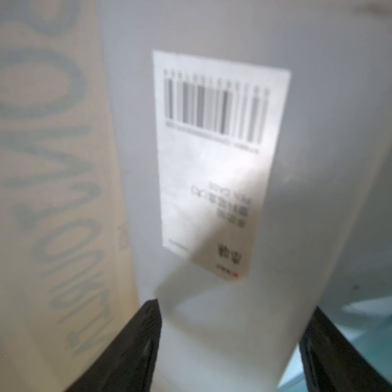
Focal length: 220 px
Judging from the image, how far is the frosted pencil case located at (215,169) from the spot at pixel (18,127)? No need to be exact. Roughly 0.07 m
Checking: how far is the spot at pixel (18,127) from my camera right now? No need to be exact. Roughly 0.08 m
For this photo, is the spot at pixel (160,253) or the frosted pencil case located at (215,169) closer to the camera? The frosted pencil case located at (215,169)
